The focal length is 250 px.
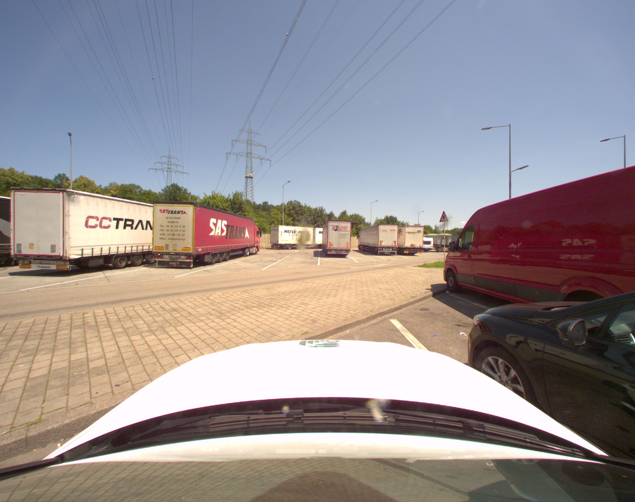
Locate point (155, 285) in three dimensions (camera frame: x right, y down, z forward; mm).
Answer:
(-6231, 1312, 9586)

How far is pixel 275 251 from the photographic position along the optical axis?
3610 centimetres

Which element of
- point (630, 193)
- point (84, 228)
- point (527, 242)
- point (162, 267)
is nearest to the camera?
point (630, 193)

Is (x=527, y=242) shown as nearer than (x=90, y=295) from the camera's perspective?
Yes

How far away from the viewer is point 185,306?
578cm

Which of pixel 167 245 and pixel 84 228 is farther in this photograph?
pixel 167 245

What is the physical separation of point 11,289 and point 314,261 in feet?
55.9

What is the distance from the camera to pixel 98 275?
1247 centimetres

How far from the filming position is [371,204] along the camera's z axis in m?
68.6

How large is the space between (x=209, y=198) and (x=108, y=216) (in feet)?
106

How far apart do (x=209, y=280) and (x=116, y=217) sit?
7894 millimetres

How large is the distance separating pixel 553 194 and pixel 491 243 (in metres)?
1.85

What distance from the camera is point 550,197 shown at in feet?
14.5

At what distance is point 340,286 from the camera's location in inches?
329

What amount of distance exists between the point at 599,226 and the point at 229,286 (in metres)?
9.18

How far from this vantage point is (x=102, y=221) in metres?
13.2

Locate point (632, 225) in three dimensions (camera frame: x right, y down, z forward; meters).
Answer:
(3.99, -0.32, 3.18)

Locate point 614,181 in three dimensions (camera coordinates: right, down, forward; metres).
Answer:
(4.06, -0.94, 3.42)

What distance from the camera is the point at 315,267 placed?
1698 cm

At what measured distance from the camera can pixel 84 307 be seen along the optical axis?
616cm

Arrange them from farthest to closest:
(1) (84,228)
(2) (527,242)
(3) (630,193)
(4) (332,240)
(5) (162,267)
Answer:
(4) (332,240)
(5) (162,267)
(1) (84,228)
(2) (527,242)
(3) (630,193)

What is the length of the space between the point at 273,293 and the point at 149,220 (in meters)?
14.4

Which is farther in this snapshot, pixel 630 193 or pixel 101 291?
pixel 101 291
